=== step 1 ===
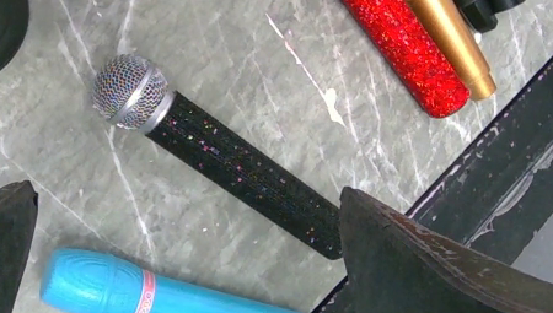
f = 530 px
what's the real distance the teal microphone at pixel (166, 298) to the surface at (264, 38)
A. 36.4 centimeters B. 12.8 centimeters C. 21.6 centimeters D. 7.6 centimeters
C
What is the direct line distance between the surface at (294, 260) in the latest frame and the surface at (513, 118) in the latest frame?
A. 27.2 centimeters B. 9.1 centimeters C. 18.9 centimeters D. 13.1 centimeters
A
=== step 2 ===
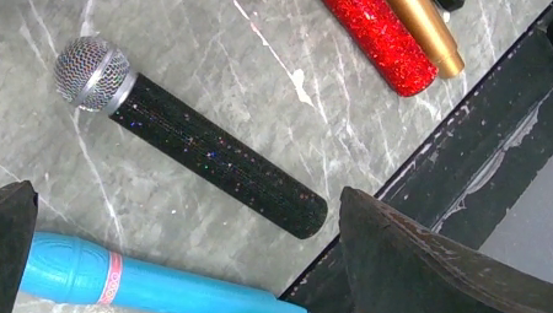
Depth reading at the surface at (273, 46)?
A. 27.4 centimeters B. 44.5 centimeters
B
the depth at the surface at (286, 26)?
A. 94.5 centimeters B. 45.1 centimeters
B
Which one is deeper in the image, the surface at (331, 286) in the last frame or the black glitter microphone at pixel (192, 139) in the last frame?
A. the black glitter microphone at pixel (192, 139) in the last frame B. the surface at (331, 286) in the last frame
B
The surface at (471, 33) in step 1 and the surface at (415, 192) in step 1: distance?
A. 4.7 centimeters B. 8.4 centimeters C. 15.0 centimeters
C
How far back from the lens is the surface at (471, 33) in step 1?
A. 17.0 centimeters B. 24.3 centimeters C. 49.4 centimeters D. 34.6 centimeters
C
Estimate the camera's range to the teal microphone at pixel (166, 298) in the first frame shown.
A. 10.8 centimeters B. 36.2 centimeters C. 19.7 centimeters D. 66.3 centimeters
B
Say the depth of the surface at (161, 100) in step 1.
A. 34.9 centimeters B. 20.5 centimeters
A
